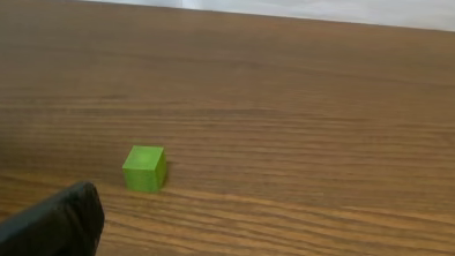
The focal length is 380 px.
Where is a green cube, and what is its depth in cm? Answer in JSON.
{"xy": [143, 166], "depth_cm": 30.6}
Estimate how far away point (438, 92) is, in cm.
47.0
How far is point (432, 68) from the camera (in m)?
0.519
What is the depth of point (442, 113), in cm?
43.3
